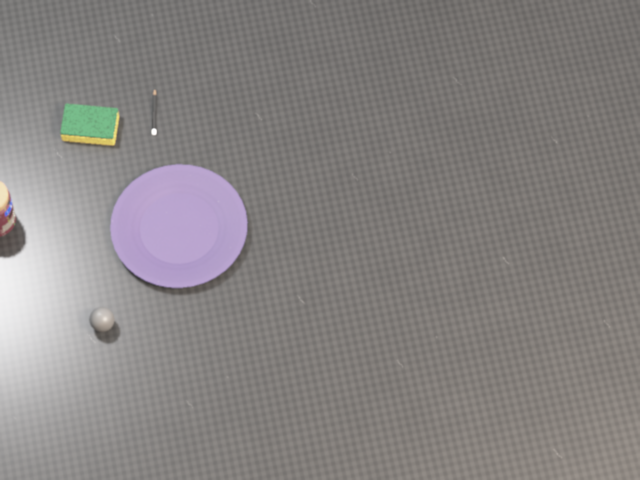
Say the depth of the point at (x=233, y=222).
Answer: I'd estimate 4.03 m.
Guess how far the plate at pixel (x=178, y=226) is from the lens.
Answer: It's 4.03 m away.
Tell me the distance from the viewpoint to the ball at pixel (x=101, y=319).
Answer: Somewhere near 3.92 m.
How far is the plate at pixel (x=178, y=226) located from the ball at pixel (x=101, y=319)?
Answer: approx 0.23 m
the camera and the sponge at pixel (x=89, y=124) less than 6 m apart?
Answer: Yes
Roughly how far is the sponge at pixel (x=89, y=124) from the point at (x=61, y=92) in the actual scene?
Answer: Roughly 0.10 m in a straight line.
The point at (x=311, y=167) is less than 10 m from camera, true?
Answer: Yes
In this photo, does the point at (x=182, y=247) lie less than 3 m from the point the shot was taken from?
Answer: No
